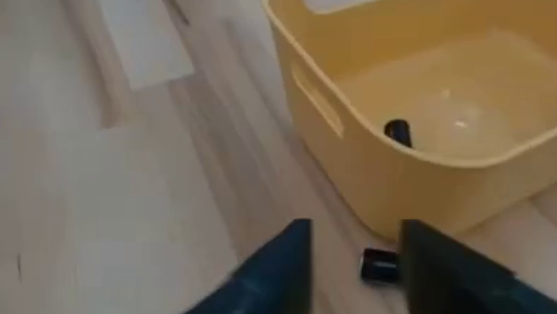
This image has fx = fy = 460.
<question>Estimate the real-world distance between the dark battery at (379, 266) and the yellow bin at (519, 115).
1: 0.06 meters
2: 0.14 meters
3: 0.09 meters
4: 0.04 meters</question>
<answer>2</answer>
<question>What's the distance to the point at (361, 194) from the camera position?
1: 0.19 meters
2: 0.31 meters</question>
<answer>1</answer>
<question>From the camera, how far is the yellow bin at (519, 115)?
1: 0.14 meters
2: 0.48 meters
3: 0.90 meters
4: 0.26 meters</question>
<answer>4</answer>
